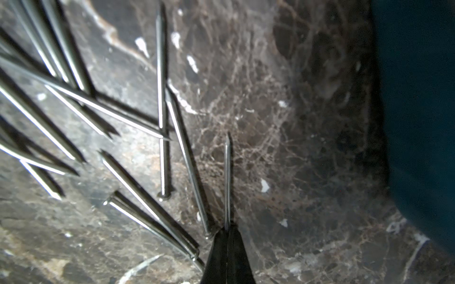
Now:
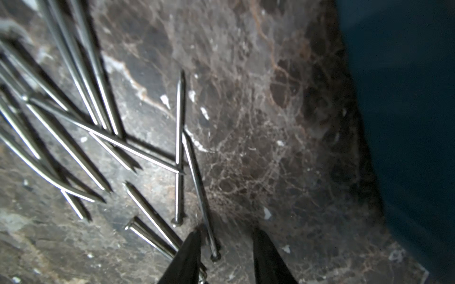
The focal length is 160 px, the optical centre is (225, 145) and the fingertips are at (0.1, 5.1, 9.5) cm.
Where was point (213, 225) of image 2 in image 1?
[205, 199]
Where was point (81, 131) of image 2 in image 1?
[36, 86]
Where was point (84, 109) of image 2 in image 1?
[36, 55]
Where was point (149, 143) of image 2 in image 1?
[125, 102]
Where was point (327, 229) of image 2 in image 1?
[327, 202]
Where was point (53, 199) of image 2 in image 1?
[13, 172]
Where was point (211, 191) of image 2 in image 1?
[203, 161]
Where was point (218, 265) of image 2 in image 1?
[211, 241]
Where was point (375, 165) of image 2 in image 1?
[387, 128]
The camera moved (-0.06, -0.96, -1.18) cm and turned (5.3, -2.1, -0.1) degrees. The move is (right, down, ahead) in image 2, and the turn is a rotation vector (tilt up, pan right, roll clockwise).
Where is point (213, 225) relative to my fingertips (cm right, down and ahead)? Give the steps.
In image 1: (205, 199)
Lens distortion: small
With the camera's turn undone = (205, 199) rotated by (-5.3, 2.1, 0.1) degrees = (210, 216)
Shift in y = 216 - 225 = -9 px, too small to triangulate
Depth ~ 9.6 cm
Right of the camera ~ -0.7 cm
Down from the camera ~ 4.5 cm
Offset = (right, down, depth) - fingertips = (-0.7, 4.5, 9.6) - (0.1, 5.1, 9.5) = (-0.8, -0.6, 0.1) cm
Between the fingers? yes
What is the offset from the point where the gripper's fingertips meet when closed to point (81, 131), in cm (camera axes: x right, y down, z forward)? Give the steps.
In image 1: (36, 86)
Lens distortion: small
With the camera's turn undone = (36, 86) rotated by (-5.3, 2.1, 0.1) degrees = (55, 104)
Shift in y = 104 - 131 = -27 px
Pixels from centre = 104 - 145 = -41 px
Depth = (focal length * move down - pixels from centre * move ahead) / shift = (160 * (-0.96) - (-41) * (-1.18)) / (-27) = (-153.6 - 48.38) / (-27) = -201.98 / (-27) = 7.5 cm
Right of the camera = (x - centre x) * depth / focal length = (81 - 225) * 7.5 / 160 = -6.8 cm
Down from the camera = (y - centre y) * depth / focal length = (131 - 145) * 7.5 / 160 = -0.7 cm
Offset = (right, down, depth) - fingertips = (-6.8, -0.7, 7.5) - (0.1, 5.1, 9.5) = (-6.9, -5.8, -2.0) cm
Between the fingers? no
